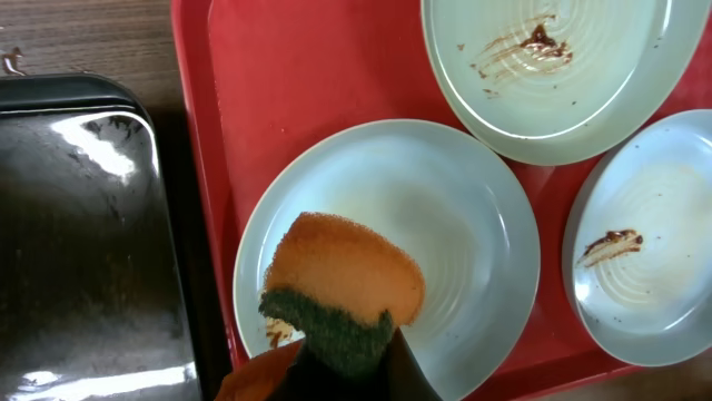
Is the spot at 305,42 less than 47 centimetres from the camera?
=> yes
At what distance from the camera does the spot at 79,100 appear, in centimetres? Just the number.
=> 17.1
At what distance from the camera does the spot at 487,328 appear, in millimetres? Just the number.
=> 242
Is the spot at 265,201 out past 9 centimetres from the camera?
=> yes
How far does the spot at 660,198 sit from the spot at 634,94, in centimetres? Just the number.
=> 8.6
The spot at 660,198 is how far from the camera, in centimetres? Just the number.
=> 26.6
